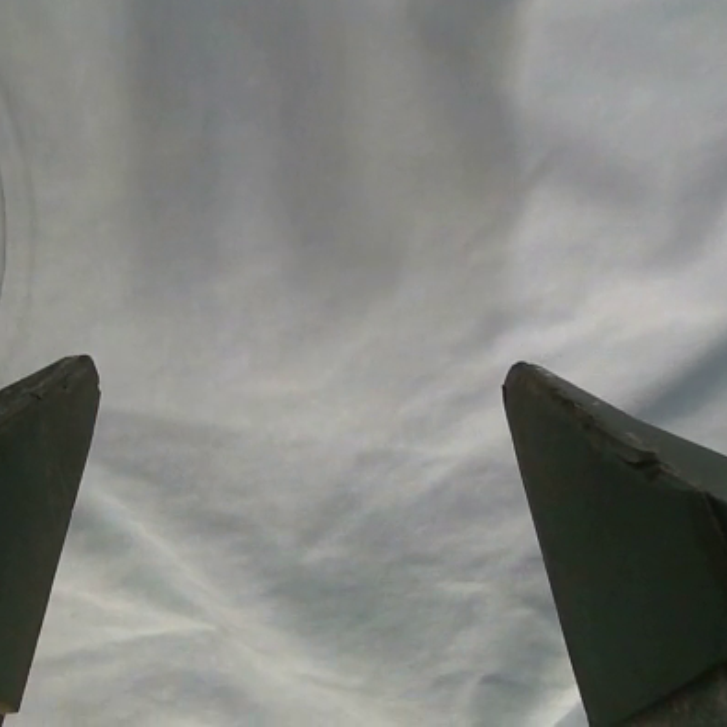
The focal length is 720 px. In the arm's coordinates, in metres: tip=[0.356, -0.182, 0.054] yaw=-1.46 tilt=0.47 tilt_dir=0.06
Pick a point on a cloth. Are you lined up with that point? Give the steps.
Cloth: pixel (310, 133)
Where the gripper would land: (298, 304)
Error right in the image: about 0.003 m
Error up in the image: about 0.045 m
Image right, in the arm's axes = (cos(yaw), sin(yaw)) = (cos(-1.46), sin(-1.46)) = (0.111, -0.994)
Image up, in the arm's axes = (-sin(yaw), cos(yaw)) = (0.994, 0.111)
Move = error right * image right + error up * image up = 0.003 * (0.111, -0.994) + 0.045 * (0.994, 0.111) = (0.045, 0.002) m
Goal = tip + move = (0.356, -0.182) + (0.045, 0.002) = (0.401, -0.180) m
Distance to move = sqrt(0.045^2 + 0.002^2) = 0.045 m
Lined up (within 0.02 m)? 0.045 >= 0.02, so no
